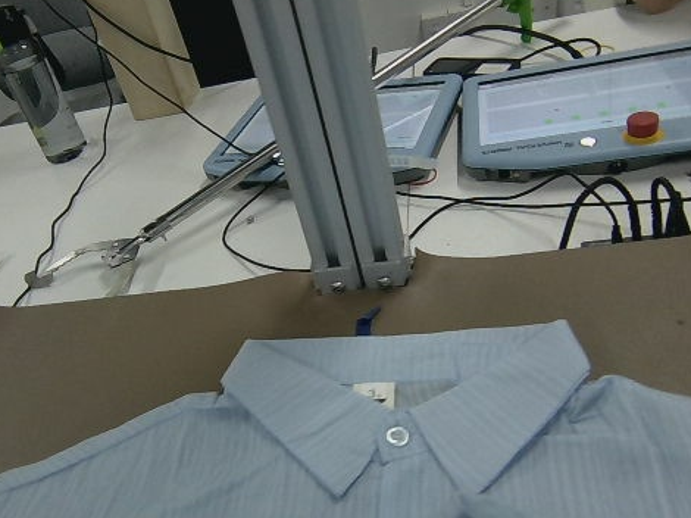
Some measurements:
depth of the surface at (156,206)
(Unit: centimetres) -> The depth of the surface at (156,206) is 87.3 cm.
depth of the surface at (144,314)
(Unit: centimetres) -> The depth of the surface at (144,314) is 51.4 cm.
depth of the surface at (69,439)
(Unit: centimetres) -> The depth of the surface at (69,439) is 42.5 cm.
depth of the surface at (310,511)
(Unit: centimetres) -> The depth of the surface at (310,511) is 34.9 cm.
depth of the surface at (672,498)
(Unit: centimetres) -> The depth of the surface at (672,498) is 31.9 cm.
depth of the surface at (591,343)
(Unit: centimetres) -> The depth of the surface at (591,343) is 40.3 cm.
